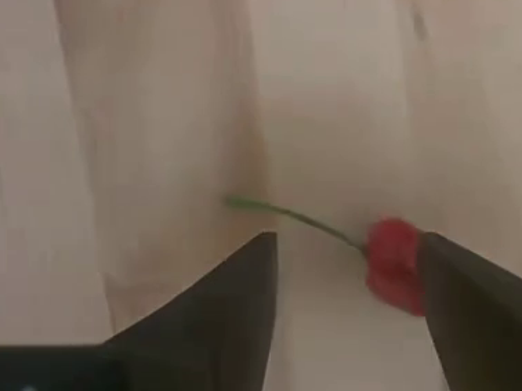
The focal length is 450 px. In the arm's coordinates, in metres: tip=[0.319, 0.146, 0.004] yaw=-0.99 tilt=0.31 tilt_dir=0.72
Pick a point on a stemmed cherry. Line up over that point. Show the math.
Stemmed cherry: pixel (392, 261)
Spot straight below the gripper: (352, 233)
Error right in the image ~ 0.011 m
Error up in the image ~ -0.007 m
Image right, in the arm's axes = (cos(yaw), sin(yaw)) = (cos(-0.99), sin(-0.99)) = (0.549, -0.836)
Image up, in the arm's axes = (-sin(yaw), cos(yaw)) = (0.836, 0.549)
Move = error right * image right + error up * image up = 0.011 * (0.549, -0.836) + (-0.007) * (0.836, 0.549) = (0.000, -0.013) m
Goal = tip + move = (0.319, 0.146) + (0.000, -0.013) = (0.319, 0.133) m
Length of the move = sqrt(0.000**2 + (-0.013)**2) = 0.013 m
Lined up to begin with (within 0.02 m)? 0.013 < 0.02, so yes
